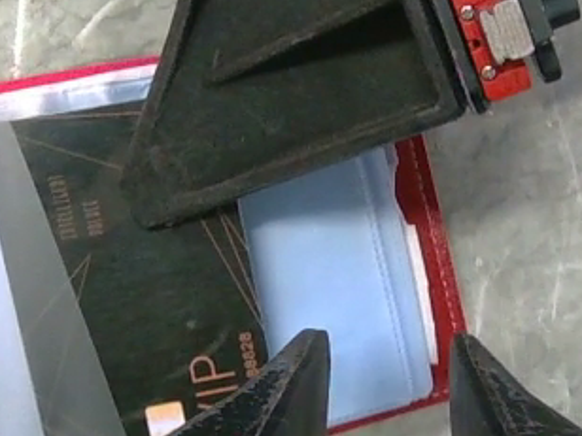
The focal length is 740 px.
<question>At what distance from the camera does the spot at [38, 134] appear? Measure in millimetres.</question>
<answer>175 millimetres</answer>
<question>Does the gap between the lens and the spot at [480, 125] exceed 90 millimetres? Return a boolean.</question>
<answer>True</answer>
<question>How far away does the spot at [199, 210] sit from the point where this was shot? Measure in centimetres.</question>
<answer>17 centimetres</answer>
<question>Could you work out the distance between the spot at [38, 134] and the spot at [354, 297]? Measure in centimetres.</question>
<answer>8 centimetres</answer>
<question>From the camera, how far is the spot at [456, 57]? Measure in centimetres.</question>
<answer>12 centimetres</answer>
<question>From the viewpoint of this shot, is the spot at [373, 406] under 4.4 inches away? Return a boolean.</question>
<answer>False</answer>
